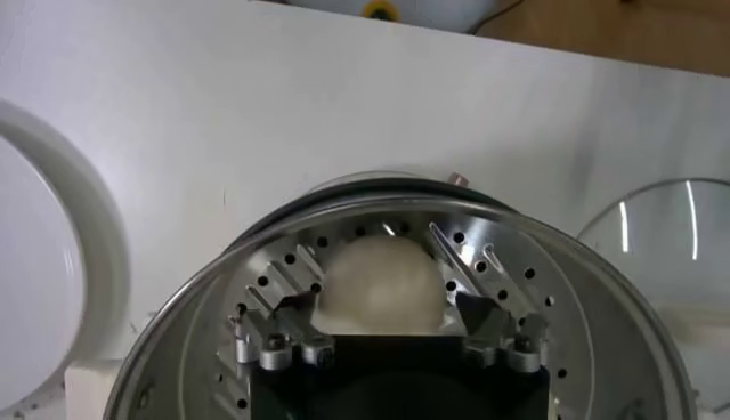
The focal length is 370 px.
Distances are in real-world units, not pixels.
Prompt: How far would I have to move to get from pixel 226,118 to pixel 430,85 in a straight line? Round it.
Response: 20 cm

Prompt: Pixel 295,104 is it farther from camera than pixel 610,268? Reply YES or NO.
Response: YES

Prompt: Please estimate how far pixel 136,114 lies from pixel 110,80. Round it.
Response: 4 cm

